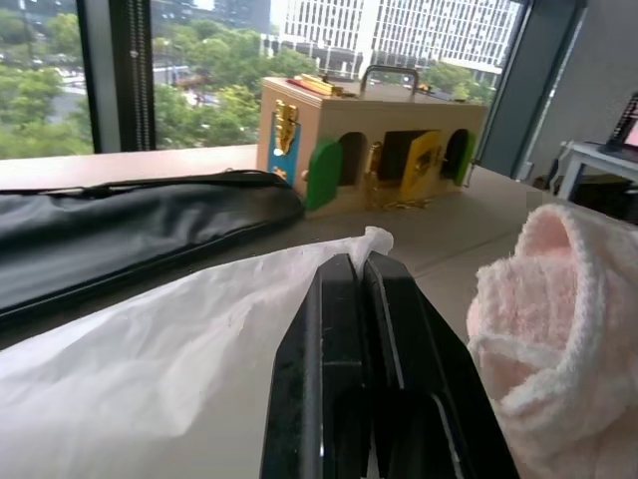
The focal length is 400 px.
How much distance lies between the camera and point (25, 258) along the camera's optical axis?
0.269 m

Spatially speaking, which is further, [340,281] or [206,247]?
[206,247]

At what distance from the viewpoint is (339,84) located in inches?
18.61

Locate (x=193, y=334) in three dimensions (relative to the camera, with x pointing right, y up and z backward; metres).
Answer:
(-0.031, -0.024, -0.100)

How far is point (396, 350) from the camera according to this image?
62mm

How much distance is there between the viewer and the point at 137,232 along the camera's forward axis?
31.9cm

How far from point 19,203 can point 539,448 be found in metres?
0.396

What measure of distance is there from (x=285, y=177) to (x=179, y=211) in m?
0.150

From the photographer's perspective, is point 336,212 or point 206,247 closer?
point 206,247

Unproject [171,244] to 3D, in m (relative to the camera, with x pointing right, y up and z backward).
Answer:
(-0.115, -0.003, -0.311)

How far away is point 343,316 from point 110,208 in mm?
321

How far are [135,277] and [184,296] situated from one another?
0.204m

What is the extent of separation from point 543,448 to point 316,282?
122 millimetres

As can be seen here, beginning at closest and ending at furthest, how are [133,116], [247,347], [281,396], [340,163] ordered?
[281,396]
[247,347]
[340,163]
[133,116]

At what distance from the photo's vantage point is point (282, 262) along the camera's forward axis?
0.108m

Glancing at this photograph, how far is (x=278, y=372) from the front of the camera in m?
0.062

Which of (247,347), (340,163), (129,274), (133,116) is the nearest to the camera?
(247,347)

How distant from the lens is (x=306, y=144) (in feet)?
1.368

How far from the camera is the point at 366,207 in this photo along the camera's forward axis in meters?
0.492

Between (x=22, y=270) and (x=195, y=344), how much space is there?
9.00 inches

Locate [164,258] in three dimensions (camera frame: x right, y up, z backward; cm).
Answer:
(-11.5, -1.4, -29.7)

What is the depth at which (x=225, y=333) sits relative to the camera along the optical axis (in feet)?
0.324

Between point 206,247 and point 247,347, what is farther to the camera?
point 206,247
